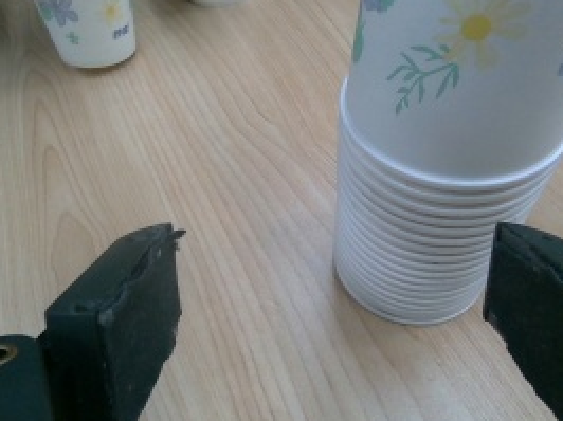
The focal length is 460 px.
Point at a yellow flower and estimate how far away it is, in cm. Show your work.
Pixel: (485, 17)
Edge pixels: (442, 17), (520, 23)
Apparent span = √((520 - 442)² + (23 - 17)²) = 78 px
Real span ≈ 1.6 cm
Depth = focal length × real span / apparent span = 460 × 1.6 / 78 = 9.4 cm
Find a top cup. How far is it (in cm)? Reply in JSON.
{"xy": [475, 45], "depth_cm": 10.0}
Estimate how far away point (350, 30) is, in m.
0.335
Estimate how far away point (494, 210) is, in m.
0.138
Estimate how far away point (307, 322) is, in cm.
20.7
